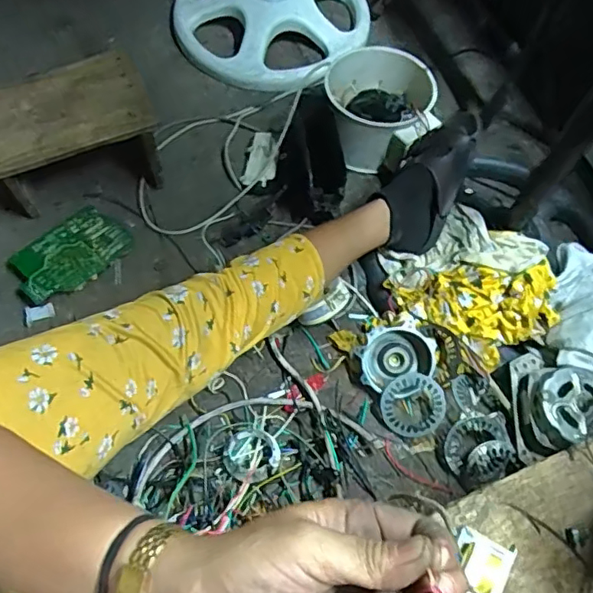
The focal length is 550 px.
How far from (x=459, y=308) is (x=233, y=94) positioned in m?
0.631

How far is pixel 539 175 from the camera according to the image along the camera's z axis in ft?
2.572

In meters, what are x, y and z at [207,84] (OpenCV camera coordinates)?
(-0.184, -0.433, 1.144)

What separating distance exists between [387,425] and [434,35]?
958mm

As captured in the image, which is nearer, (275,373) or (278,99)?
(275,373)

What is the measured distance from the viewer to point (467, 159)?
0.922 m

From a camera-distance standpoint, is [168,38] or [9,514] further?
[168,38]

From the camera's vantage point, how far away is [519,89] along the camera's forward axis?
1.091 meters

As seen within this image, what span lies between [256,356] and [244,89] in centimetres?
57.7

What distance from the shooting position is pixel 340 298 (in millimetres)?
847

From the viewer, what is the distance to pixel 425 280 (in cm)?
89.2

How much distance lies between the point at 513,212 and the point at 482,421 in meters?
0.316

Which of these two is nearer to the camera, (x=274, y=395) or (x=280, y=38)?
(x=274, y=395)

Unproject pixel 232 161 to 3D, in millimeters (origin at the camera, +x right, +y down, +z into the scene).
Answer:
(-124, -257, 1062)

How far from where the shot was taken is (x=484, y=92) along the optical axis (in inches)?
46.35

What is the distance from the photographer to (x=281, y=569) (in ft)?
0.723

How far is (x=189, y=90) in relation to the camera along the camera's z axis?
112.9 centimetres

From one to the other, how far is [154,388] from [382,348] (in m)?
0.395

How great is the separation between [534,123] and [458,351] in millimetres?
558

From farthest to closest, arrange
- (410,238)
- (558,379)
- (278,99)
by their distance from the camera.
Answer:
(278,99), (410,238), (558,379)

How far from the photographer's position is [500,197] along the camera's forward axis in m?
0.996

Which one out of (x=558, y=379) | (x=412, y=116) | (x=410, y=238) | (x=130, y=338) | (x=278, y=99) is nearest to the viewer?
(x=130, y=338)

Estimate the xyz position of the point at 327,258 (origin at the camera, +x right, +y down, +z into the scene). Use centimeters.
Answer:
(4.4, -5.7, 84.1)
